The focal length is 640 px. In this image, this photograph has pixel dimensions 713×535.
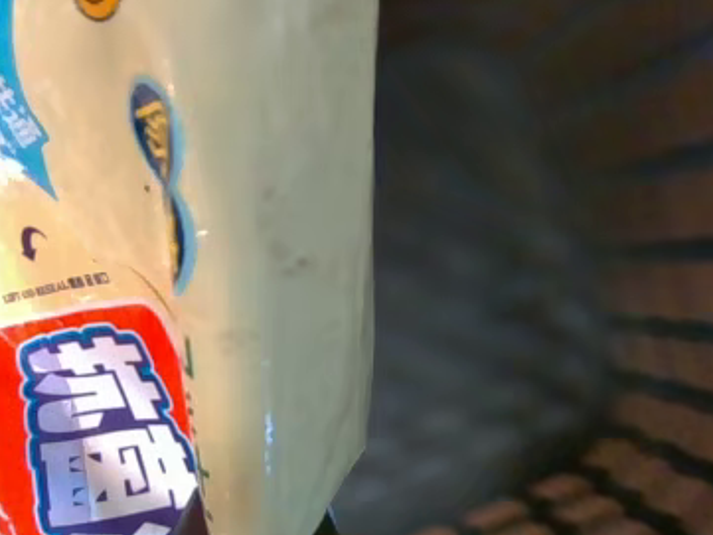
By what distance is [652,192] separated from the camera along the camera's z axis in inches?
10.72

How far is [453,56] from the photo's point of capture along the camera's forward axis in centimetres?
32.2

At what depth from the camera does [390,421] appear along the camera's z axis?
33.1 centimetres

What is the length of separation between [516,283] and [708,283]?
9.1 cm

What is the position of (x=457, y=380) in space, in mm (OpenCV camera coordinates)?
(50, 57, 335)

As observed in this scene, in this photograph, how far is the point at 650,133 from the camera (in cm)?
26.1

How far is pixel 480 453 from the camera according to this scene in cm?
33.9

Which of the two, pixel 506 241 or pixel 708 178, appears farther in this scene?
pixel 506 241

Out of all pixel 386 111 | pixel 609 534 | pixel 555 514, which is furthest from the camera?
pixel 386 111

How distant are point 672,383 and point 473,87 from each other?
163 mm

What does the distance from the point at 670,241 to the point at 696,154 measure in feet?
0.143

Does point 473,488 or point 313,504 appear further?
point 473,488

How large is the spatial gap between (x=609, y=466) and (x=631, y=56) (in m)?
0.181

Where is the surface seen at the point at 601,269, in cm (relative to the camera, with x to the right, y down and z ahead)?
(11.6, 0.1, 32.8)

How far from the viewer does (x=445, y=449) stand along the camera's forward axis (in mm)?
335

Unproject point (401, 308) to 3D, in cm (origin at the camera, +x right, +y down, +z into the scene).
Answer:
(2.2, 2.1, 33.0)

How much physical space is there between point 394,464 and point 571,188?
0.162 m

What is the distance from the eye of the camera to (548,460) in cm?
33.5

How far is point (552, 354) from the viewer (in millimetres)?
341

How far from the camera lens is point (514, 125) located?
33.0 centimetres

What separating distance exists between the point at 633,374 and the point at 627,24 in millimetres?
165

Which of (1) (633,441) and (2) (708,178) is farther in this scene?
(1) (633,441)

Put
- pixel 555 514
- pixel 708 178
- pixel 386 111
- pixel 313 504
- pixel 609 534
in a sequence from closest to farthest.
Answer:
1. pixel 313 504
2. pixel 708 178
3. pixel 609 534
4. pixel 555 514
5. pixel 386 111
